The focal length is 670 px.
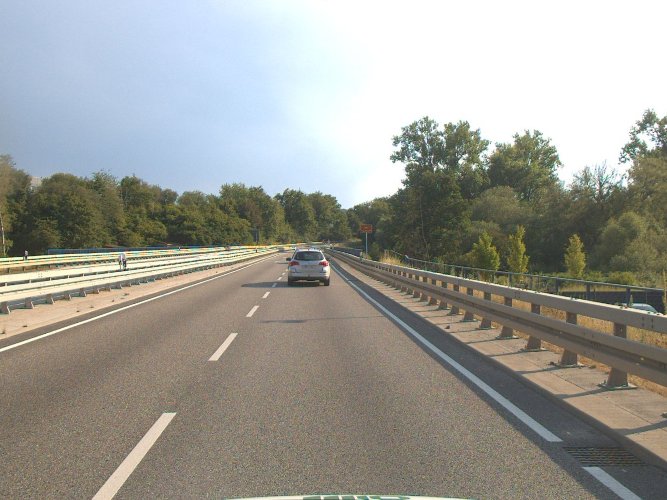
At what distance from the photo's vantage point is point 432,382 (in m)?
8.29

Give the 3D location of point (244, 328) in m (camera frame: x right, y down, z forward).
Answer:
(-1.82, 1.54, 13.79)

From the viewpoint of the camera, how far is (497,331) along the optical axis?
1247 centimetres

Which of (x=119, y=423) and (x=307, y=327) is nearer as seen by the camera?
(x=119, y=423)

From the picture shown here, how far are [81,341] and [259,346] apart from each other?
3.24 m

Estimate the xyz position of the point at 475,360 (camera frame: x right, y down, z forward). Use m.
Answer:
(2.09, 1.55, 9.94)

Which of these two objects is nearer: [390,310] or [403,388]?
[403,388]

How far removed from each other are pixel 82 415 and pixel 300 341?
5.73m

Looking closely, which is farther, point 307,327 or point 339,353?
point 307,327

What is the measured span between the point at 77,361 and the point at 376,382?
449 centimetres

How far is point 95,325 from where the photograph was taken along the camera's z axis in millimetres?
14311

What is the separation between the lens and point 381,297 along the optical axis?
74.2 feet

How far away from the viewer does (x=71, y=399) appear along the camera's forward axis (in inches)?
286

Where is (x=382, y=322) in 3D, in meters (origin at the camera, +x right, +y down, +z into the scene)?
(1.10, 1.55, 15.19)

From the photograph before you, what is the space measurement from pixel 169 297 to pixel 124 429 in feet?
54.5

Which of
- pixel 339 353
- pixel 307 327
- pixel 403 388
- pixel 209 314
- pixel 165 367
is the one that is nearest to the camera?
pixel 403 388

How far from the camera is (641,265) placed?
2713 inches

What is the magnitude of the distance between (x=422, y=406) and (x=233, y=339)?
5780 mm

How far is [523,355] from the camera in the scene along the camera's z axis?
9.89m

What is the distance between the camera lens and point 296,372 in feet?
29.2

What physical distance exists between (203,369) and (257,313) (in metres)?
7.94

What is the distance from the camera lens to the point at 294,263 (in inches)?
1065

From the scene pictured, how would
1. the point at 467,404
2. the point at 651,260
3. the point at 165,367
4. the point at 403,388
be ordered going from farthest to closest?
the point at 651,260, the point at 165,367, the point at 403,388, the point at 467,404
